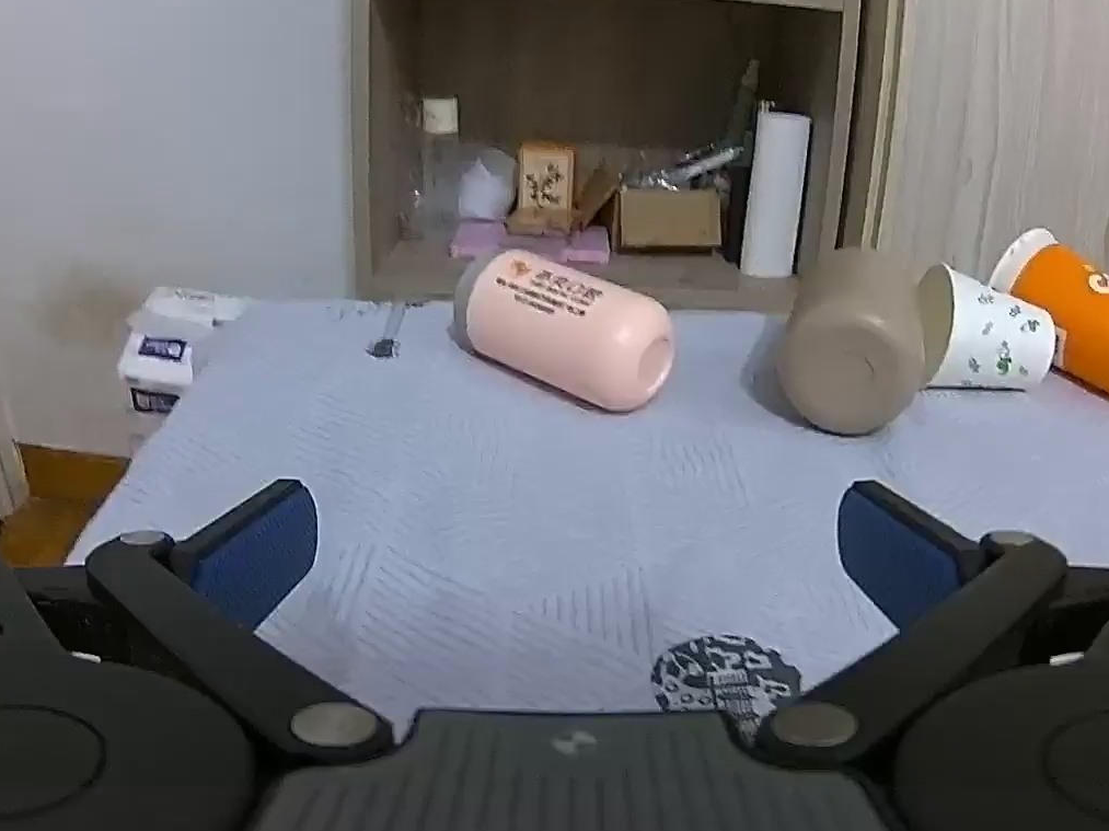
> If the picture were reflected across its vertical centre line, is the pink cylinder @ <591, 339> then to the left or right of the tan cup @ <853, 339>?
right
> To widen the gap between the pink cylinder @ <591, 339> and the tan cup by nudging only the tan cup, which side of the tan cup do you touch, left or right, in the camera's view?
left
